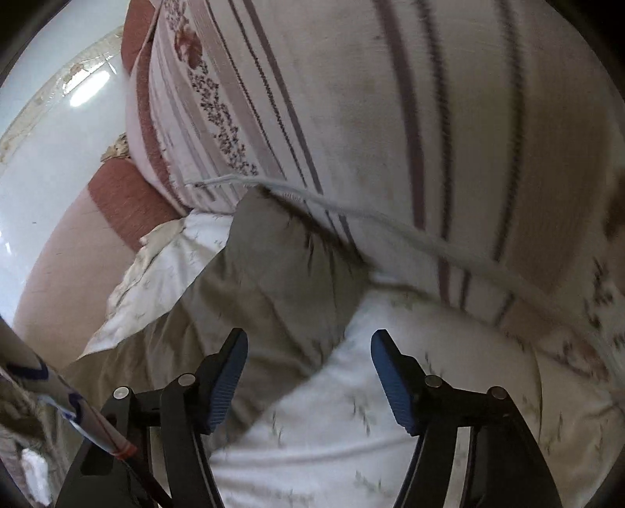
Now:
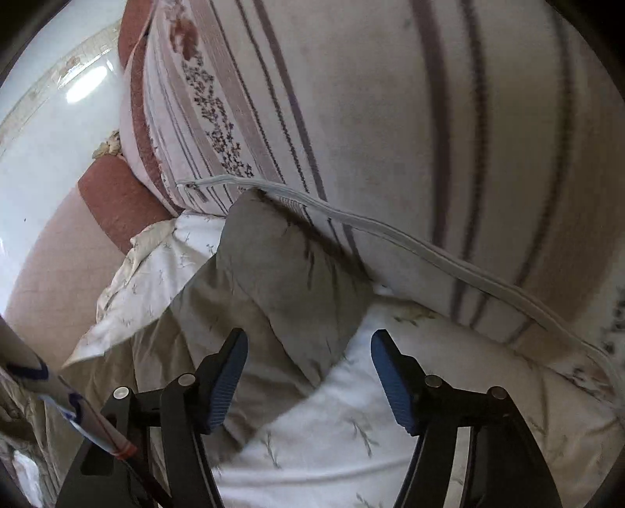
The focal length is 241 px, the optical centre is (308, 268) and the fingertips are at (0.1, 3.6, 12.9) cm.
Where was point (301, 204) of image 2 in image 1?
[302, 199]
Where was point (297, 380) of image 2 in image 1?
[300, 361]
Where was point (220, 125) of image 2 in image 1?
[225, 128]
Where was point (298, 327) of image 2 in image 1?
[301, 311]
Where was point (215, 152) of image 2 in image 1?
[222, 153]
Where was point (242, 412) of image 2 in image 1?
[249, 392]
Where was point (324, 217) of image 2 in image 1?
[322, 209]
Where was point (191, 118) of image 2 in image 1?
[198, 122]
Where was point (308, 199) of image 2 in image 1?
[307, 193]
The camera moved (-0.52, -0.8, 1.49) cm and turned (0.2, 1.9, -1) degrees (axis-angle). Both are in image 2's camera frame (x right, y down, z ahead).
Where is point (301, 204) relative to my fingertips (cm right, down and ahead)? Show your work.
Match in image 1: (302, 199)
Lens distortion: small
With the camera's turn undone = (302, 199) rotated by (-0.2, -1.9, 1) degrees = (295, 200)
Parallax in x = 295 - 301 = -6 px, too small to triangulate
Depth by eye ≈ 15.6 cm
Right of the camera = (x - centre x) * depth / focal length = (301 - 308) * 15.6 / 241 = -0.5 cm
Down from the camera = (y - centre y) * depth / focal length = (204 - 268) * 15.6 / 241 = -4.1 cm
From the fingertips = (right, down, depth) - fingertips = (-0.5, -4.1, 15.6) - (0.1, 3.6, 12.9) = (-0.6, -7.7, 2.7) cm
Is that point where the fingertips would close? no
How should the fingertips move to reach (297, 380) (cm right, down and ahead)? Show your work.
Match in image 1: (300, 361)
Lens distortion: too large to triangulate
Depth by eye ≈ 14.1 cm
Right of the camera ≈ -0.7 cm
Down from the camera ≈ 7.1 cm
From the fingertips = (right, down, depth) - fingertips = (-0.7, 7.1, 14.1) - (0.1, 3.6, 12.9) = (-0.8, 3.5, 1.2) cm
Is that point where the fingertips would close? no
